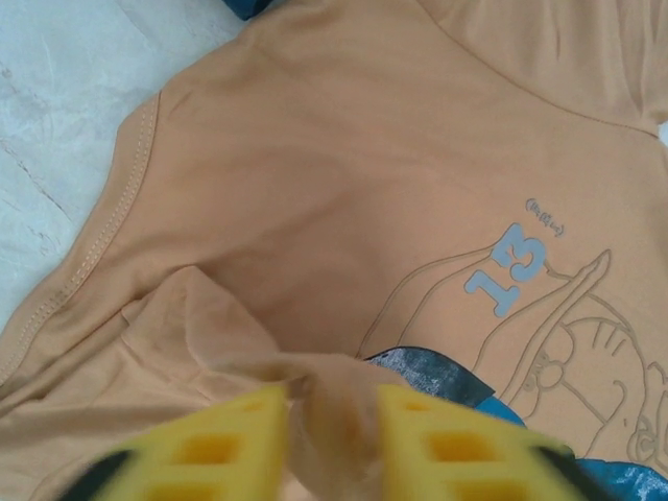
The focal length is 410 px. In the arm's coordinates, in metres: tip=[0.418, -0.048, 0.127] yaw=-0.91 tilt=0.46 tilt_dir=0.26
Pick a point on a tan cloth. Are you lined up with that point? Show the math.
Tan cloth: at (381, 174)
Where the gripper would land: (288, 318)
Error right in the picture ≈ 0.046 m
Error up in the picture ≈ 0.068 m
Picture right, in the arm's axes = (cos(yaw), sin(yaw)) = (cos(-0.91), sin(-0.91)) = (0.614, -0.790)
Picture up, in the arm's axes = (-sin(yaw), cos(yaw)) = (0.790, 0.614)
Move = error right * picture right + error up * picture up = 0.046 * (0.614, -0.790) + 0.068 * (0.790, 0.614) = (0.082, 0.005) m
Goal = tip + move = (0.418, -0.048) + (0.082, 0.005) = (0.500, -0.043) m
Length of the move = sqrt(0.082^2 + 0.005^2) = 0.082 m
Lined up (within 0.02 m)? 0.082 >= 0.02, so no
